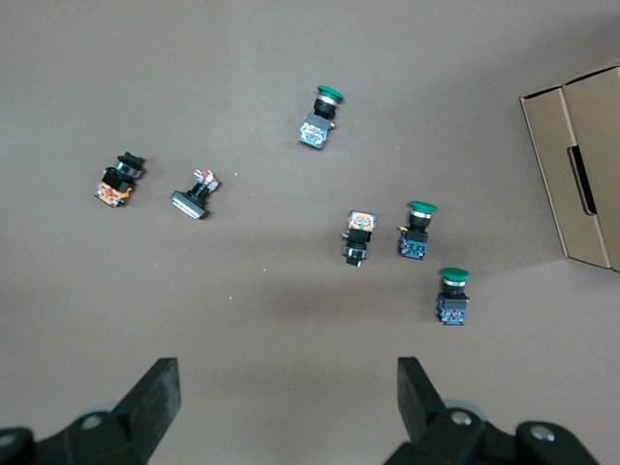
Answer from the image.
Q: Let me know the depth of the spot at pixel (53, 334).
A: 0.574 meters
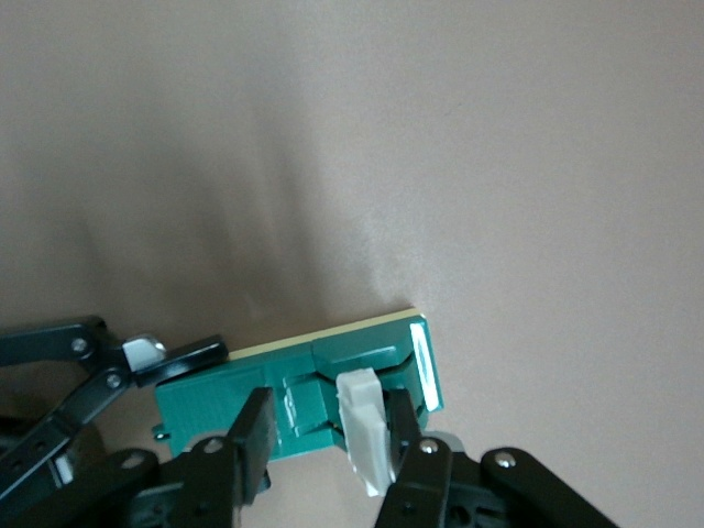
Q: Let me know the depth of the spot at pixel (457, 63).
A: 0.205 meters
